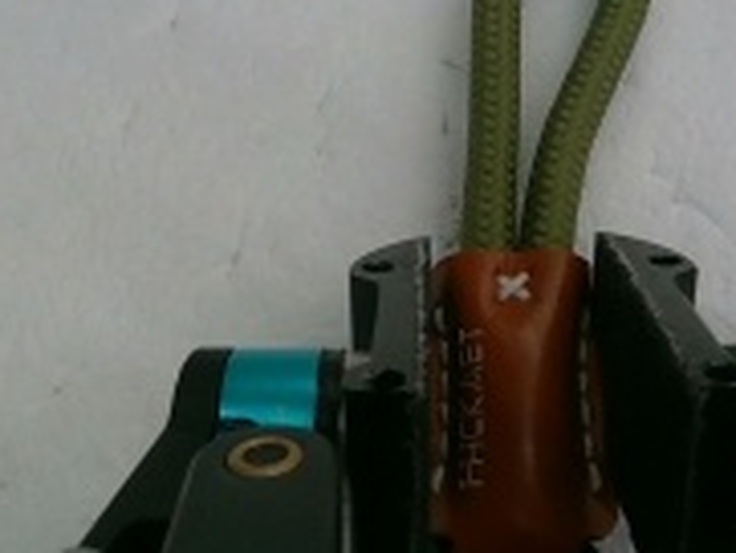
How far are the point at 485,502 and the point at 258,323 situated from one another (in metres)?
0.046

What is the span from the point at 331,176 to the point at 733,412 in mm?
73

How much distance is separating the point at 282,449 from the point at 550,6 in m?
0.094

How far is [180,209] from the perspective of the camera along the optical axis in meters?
0.126

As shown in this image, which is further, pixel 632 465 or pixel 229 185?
pixel 229 185

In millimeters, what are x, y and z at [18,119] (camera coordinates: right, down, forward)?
(-51, -23, 134)

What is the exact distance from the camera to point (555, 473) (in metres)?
0.083

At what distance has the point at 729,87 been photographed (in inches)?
4.97

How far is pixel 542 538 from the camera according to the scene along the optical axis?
0.082 meters

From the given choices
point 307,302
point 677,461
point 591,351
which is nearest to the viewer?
point 677,461

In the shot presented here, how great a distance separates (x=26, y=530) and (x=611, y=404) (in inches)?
2.85

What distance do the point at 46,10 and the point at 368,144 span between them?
0.057m

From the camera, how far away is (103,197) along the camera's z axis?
128mm

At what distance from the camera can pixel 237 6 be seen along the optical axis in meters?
0.139

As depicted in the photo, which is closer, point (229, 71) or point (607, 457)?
point (607, 457)

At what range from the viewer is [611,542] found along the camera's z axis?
0.294ft

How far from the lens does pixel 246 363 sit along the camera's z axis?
0.082 m

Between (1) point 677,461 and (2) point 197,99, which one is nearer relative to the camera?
(1) point 677,461

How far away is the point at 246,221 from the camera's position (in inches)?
4.89

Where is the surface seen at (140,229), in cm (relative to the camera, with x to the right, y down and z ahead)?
(-3.1, -0.6, 12.5)

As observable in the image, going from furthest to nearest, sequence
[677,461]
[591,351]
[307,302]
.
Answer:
[307,302], [591,351], [677,461]

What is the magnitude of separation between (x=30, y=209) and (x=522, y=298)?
0.075 m

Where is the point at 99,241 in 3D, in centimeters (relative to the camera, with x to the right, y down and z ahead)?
(-3.7, -0.5, 12.5)
